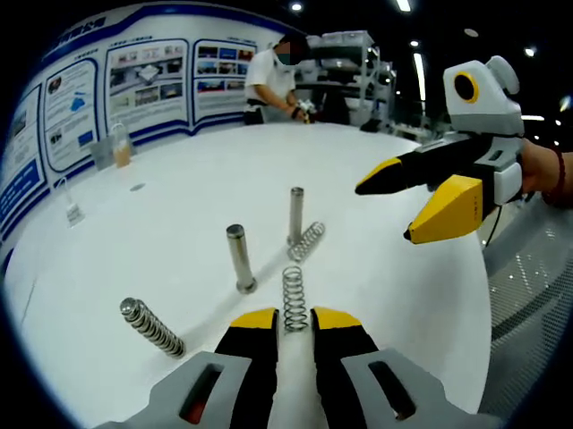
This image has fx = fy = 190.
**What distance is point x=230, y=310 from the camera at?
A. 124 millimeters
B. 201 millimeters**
A. 124 millimeters

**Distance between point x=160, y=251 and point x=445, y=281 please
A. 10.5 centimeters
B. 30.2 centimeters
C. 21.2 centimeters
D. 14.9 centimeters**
B. 30.2 centimeters

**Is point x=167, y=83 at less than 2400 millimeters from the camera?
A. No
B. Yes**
B. Yes

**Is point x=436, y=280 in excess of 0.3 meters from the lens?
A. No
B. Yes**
A. No

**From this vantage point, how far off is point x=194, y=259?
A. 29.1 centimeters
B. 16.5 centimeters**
B. 16.5 centimeters

